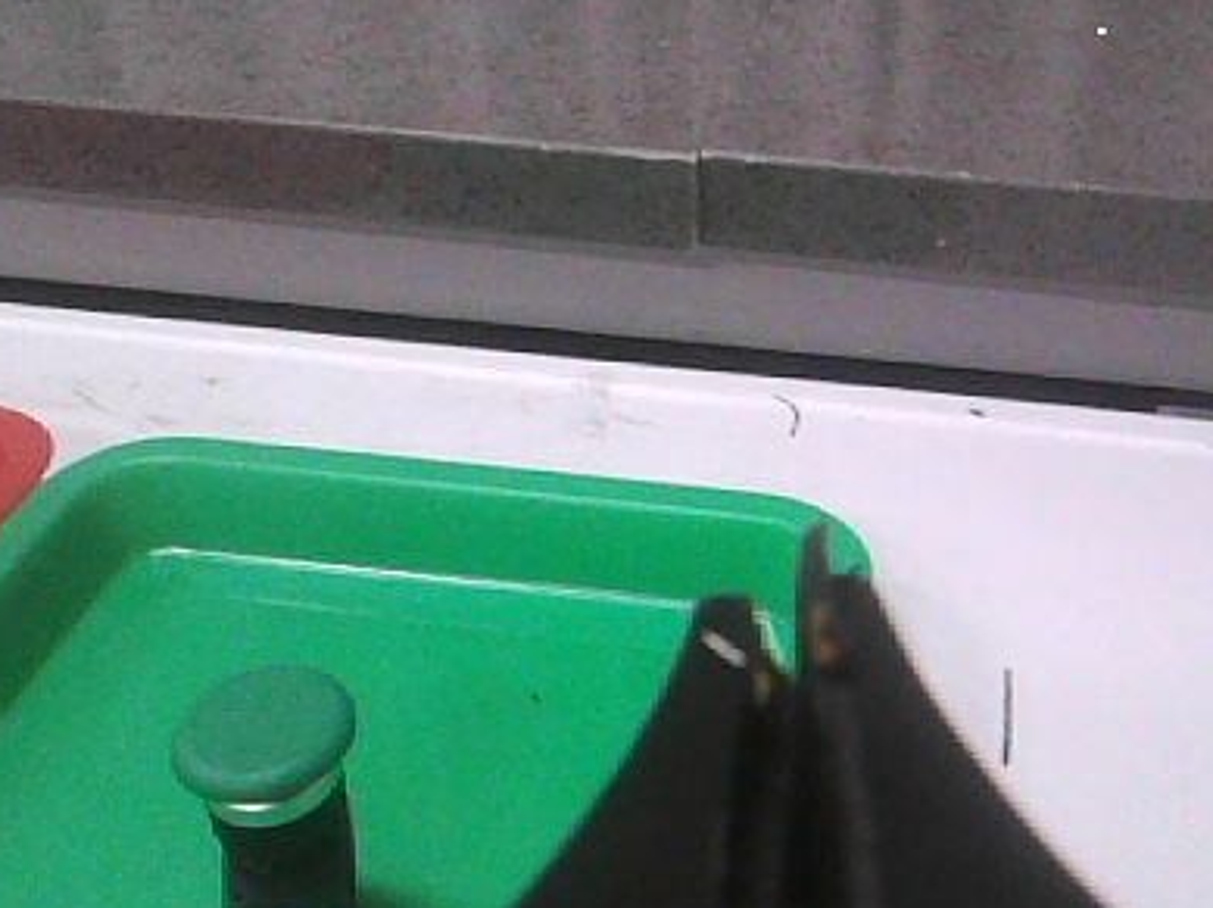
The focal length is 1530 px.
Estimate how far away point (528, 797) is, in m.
0.41
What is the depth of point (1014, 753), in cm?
43.3
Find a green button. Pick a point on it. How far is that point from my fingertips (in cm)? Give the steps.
Where the fingertips would meet: at (800, 710), depth ≈ 11.7 cm
Green button: at (266, 731), depth ≈ 32.9 cm
Ahead = object depth − fingertip depth = 32.9 − 11.7 = 21.2 cm
Right of the fingertips ≈ -10.8 cm
Down from the fingertips ≈ 6.2 cm
Total distance = √(ahead² + right² + down²) = √(21.2² + (-10.8)² + 6.2²) = 24.6 cm
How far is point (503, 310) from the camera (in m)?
0.61
